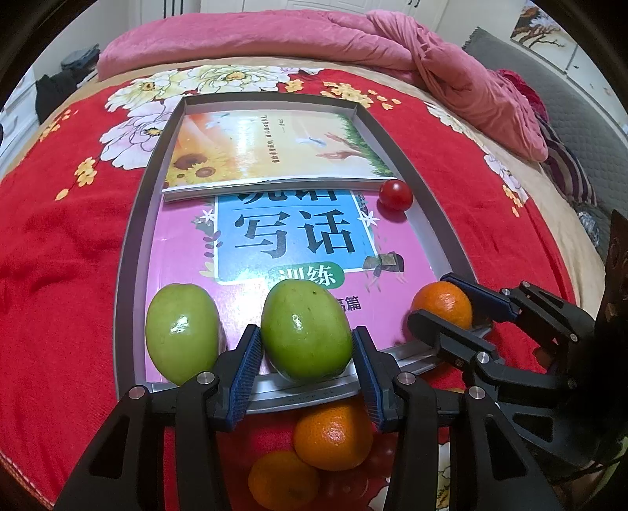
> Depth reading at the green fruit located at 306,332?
9.9 cm
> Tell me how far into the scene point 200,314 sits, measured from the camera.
9.6 cm
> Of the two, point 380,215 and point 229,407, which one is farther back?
point 380,215
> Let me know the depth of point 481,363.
8.4 cm
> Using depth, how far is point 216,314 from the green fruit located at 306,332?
4.2 cm
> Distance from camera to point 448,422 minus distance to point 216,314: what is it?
-4.2 cm
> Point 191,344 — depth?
8.9 cm
